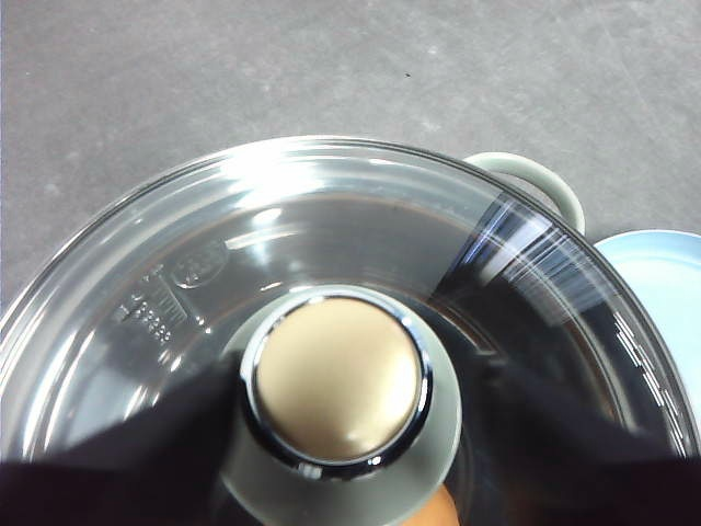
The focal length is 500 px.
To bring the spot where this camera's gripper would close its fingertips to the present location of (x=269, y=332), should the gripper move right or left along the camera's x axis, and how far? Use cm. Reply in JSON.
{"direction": "left", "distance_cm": 2.2}

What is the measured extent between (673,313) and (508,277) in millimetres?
195

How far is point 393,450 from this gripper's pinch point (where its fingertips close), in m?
0.03

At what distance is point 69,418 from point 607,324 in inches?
7.95

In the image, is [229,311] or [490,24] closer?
[229,311]

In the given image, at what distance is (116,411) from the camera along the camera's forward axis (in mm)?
191

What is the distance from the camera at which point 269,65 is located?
43.8 cm

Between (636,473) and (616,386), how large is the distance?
13.5 cm

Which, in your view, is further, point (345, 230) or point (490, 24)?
point (490, 24)

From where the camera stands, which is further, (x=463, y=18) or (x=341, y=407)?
(x=463, y=18)

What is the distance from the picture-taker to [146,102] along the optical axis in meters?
0.41

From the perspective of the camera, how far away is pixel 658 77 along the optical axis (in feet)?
1.47

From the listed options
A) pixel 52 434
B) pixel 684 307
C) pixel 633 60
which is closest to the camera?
pixel 52 434

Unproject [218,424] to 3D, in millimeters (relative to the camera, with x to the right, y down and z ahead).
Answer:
(-31, 36, 110)

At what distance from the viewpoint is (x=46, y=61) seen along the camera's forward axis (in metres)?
0.43

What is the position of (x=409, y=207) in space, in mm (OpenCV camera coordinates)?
(23, -25, 221)

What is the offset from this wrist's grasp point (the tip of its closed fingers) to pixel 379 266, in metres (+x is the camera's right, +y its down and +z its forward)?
(0.010, -0.025, 0.095)

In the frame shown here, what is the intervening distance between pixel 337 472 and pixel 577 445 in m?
0.05

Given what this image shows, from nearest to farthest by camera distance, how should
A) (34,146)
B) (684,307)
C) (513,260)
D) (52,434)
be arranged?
(52,434) → (513,260) → (684,307) → (34,146)

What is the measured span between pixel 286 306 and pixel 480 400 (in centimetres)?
5.4

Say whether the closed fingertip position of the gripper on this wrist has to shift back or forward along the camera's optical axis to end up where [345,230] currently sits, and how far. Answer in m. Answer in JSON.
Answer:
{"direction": "forward", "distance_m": 0.091}

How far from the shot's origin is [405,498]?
125mm

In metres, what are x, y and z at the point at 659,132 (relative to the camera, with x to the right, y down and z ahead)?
(0.252, -0.110, 0.418)

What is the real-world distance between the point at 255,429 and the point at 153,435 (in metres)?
0.03

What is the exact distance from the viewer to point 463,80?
0.44 metres

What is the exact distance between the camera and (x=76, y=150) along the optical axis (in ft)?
1.27

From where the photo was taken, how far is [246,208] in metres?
0.21
